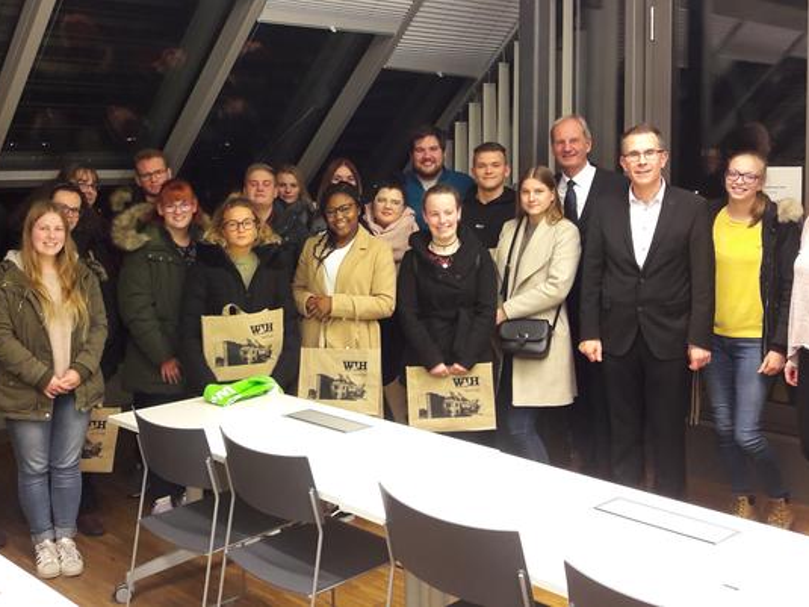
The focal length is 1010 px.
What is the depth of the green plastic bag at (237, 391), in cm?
394.5
